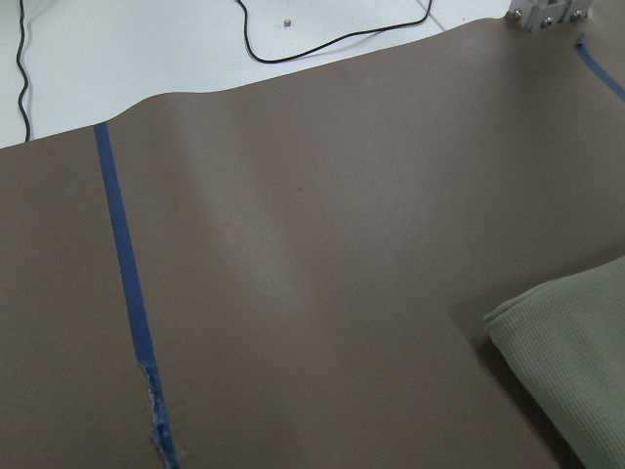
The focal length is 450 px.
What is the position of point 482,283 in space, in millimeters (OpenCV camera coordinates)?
(103, 28, 276)

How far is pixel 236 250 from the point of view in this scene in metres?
0.290

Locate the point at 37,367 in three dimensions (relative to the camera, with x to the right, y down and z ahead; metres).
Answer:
(-0.152, 0.072, 0.250)

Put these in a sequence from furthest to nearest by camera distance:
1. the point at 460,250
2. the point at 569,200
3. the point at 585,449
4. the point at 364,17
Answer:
the point at 364,17
the point at 569,200
the point at 460,250
the point at 585,449

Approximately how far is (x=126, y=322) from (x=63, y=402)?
0.051 metres

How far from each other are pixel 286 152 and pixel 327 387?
17.1 centimetres

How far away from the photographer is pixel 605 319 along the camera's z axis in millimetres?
262

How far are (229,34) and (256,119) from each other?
29.2 centimetres

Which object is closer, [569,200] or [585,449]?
[585,449]

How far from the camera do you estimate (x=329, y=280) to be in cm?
27.8

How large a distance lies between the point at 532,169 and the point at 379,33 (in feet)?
1.126

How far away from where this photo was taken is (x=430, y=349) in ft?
0.835

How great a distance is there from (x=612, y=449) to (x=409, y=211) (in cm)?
16.9

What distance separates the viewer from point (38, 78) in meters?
0.539

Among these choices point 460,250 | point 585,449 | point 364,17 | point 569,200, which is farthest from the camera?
point 364,17

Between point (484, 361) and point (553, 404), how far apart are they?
0.038 m

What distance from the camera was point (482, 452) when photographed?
0.742 ft

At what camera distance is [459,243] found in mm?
291

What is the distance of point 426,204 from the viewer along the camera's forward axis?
308 millimetres

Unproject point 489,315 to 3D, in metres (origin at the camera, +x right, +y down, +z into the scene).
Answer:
(0.100, 0.044, 0.256)

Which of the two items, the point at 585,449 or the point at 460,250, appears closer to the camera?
the point at 585,449

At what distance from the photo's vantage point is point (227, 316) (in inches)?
10.49
